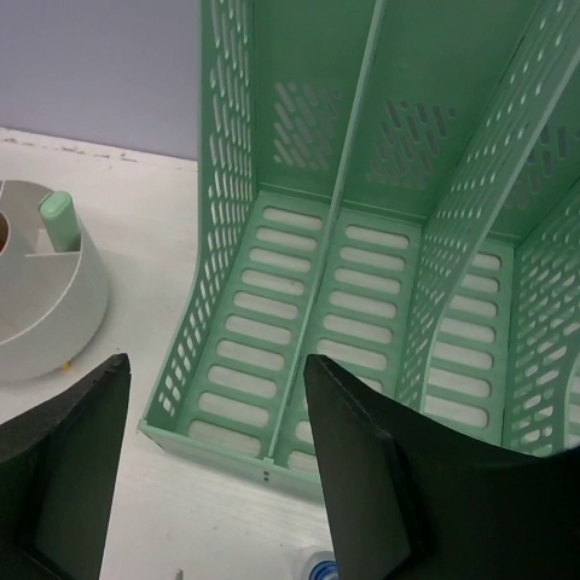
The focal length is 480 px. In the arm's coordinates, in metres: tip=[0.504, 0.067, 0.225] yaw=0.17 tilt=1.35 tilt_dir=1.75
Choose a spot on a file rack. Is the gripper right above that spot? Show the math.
File rack: at (373, 242)
Spot straight below the gripper: (238, 458)
Offset right in the picture ≈ 0.126 m
Offset up in the picture ≈ 0.198 m
Picture right, in the arm's axes = (cos(yaw), sin(yaw)) = (cos(0.17), sin(0.17)) = (0.986, 0.169)
Picture up, in the arm's axes = (-sin(yaw), cos(yaw)) = (-0.169, 0.986)
Move = offset right × picture right + offset up × picture up = 0.126 × (0.986, 0.169) + 0.198 × (-0.169, 0.986) = (0.091, 0.217) m
New position = tip + move = (0.504, 0.067) + (0.091, 0.217) = (0.595, 0.284) m
Length of the move = √(0.091² + 0.217²) = 0.235 m
Lined up (within 0.02 m)? 0.235 ≥ 0.02, so no
